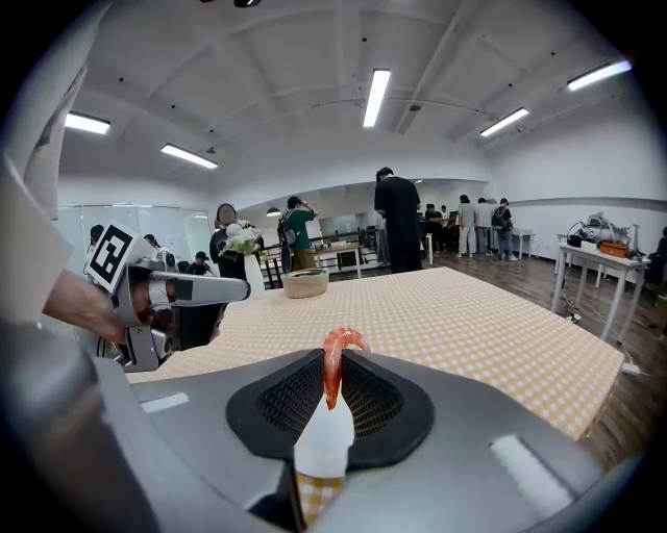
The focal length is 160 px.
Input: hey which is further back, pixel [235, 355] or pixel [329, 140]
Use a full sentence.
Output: From the camera's viewpoint, the farther of pixel [235, 355] and pixel [329, 140] is pixel [329, 140].
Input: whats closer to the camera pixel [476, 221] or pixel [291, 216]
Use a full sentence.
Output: From the camera's viewpoint, the closer of pixel [476, 221] and pixel [291, 216] is pixel [291, 216].
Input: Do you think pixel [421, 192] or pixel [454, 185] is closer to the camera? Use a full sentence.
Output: Of pixel [421, 192] and pixel [454, 185], nearest the camera position is pixel [454, 185].
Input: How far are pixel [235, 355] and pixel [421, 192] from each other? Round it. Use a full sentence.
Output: The distance of pixel [235, 355] from pixel [421, 192] is about 6.3m.
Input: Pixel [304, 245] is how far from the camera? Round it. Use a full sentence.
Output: The z-distance from the camera to pixel [304, 245] is 2.4m.
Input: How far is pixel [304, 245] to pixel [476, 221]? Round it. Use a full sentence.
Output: From pixel [304, 245] to pixel [476, 221] it is 4.5m.
